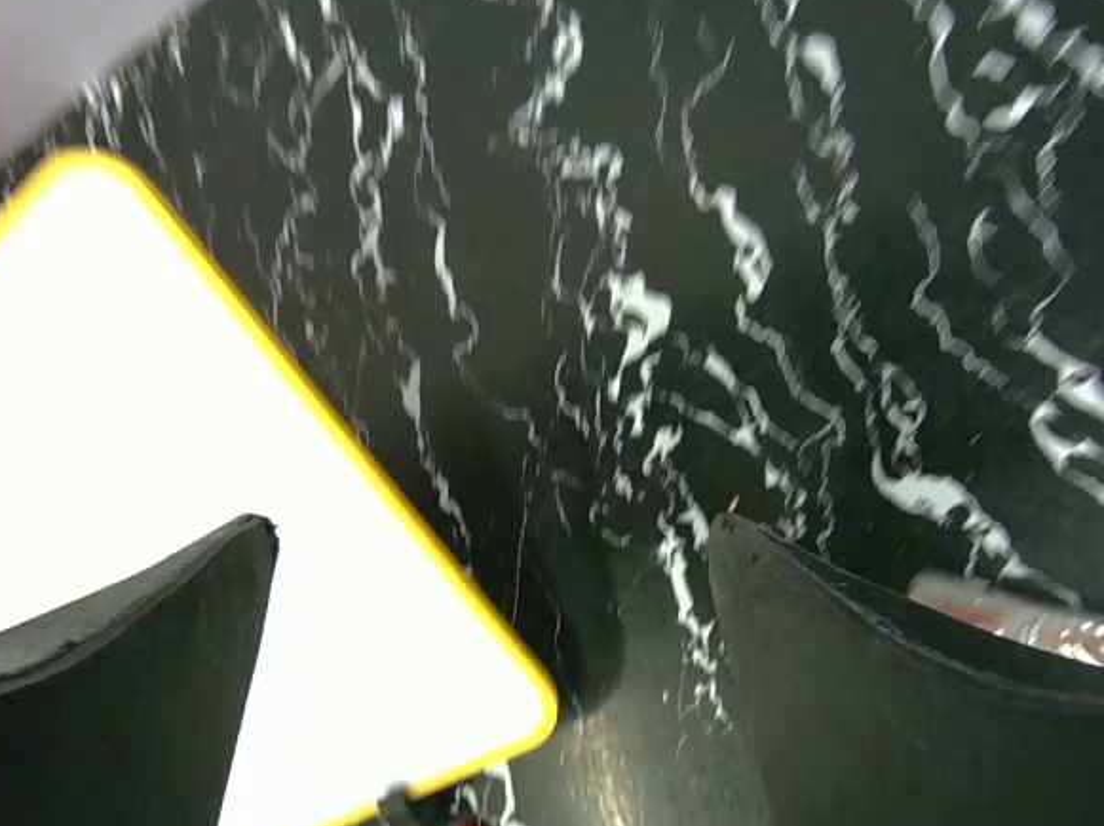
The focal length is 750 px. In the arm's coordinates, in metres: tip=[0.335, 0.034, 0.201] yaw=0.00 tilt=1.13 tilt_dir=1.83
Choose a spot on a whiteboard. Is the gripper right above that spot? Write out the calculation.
Whiteboard: at (92, 397)
Going straight down, the gripper lands at: (715, 559)
Gap right in the picture ~ -0.187 m
Gap up in the picture ~ 0.059 m
Picture right, in the arm's axes = (cos(yaw), sin(yaw)) = (cos(0.00), sin(0.00)) = (1.000, 0.000)
Picture up, in the arm's axes = (-sin(yaw), cos(yaw)) = (0.000, 1.000)
Move = gap right * picture right + gap up * picture up = -0.187 * (1.000, 0.000) + 0.059 * (0.000, 1.000) = (-0.187, 0.059) m
Target = tip + move = (0.335, 0.034) + (-0.187, 0.059) = (0.148, 0.093) m
Length of the move = sqrt((-0.187)**2 + 0.059**2) = 0.196 m
Lined up (within 0.02 m)? 0.196 >= 0.02, so no
